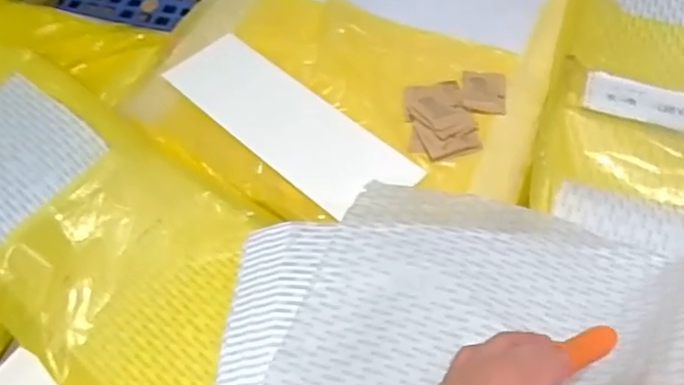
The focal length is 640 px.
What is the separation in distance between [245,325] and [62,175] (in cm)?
27.8

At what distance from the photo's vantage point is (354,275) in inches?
23.04

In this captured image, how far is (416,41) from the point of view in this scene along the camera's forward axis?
80.6 centimetres

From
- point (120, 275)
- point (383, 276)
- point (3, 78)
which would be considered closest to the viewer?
point (383, 276)

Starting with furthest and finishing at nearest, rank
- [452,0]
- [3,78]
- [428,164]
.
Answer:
1. [452,0]
2. [3,78]
3. [428,164]

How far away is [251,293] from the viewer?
1.929ft

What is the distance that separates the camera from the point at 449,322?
21.21 inches

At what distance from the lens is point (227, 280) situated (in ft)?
2.081

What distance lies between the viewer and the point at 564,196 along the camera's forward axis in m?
0.660

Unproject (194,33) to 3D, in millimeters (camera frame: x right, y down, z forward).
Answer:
(-193, -208, 839)

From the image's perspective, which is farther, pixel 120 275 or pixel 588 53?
pixel 588 53

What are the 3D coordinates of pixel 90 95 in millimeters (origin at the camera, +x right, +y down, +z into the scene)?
(-295, -114, 749)

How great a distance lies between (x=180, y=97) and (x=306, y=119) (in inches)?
6.35

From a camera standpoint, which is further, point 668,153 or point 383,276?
point 668,153

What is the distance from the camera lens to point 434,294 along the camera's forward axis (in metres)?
0.560

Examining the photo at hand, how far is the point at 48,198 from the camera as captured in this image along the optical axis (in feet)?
2.181

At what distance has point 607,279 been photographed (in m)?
0.586

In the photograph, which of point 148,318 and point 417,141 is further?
point 417,141

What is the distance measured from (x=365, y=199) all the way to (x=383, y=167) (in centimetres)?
6.9

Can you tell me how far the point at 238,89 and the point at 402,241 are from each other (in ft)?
0.986

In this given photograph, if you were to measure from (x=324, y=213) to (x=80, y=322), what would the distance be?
0.862ft

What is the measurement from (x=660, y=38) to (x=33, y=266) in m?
0.761

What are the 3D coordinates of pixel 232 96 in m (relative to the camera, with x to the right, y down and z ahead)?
(-0.131, -0.115, 0.764)
